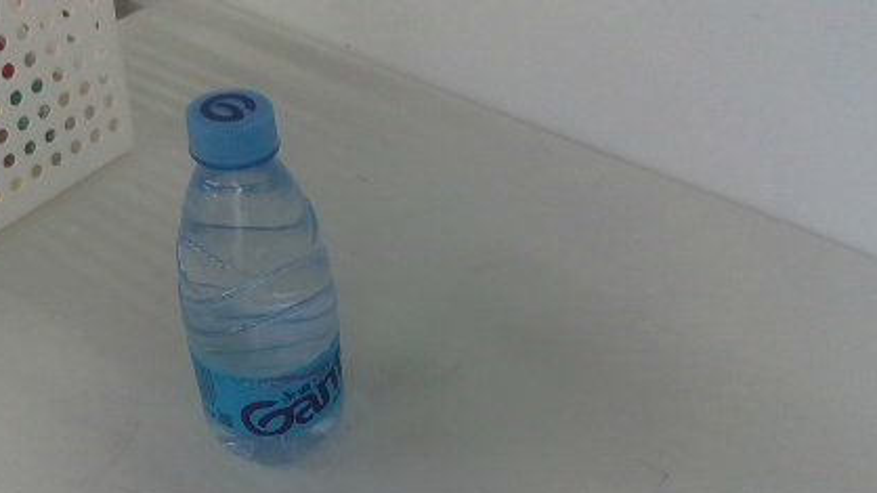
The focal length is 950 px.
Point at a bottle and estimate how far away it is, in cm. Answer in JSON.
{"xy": [254, 269], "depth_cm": 35.2}
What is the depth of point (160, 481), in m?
0.42
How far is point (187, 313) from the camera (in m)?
0.37
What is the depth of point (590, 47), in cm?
57.5
